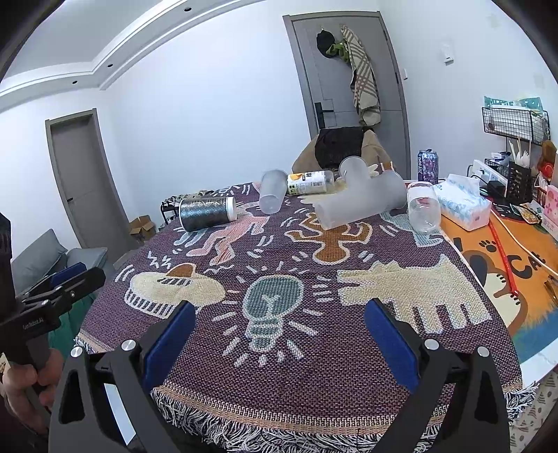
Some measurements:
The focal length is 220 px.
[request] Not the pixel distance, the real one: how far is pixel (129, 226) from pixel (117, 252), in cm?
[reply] 38.5 cm
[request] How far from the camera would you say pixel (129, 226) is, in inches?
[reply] 93.0 in
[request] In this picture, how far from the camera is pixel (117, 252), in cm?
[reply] 222.3 cm
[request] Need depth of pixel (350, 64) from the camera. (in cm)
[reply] 125.6 cm
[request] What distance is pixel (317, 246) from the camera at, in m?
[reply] 0.358 m
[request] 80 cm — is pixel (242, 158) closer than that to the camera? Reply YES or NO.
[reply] NO
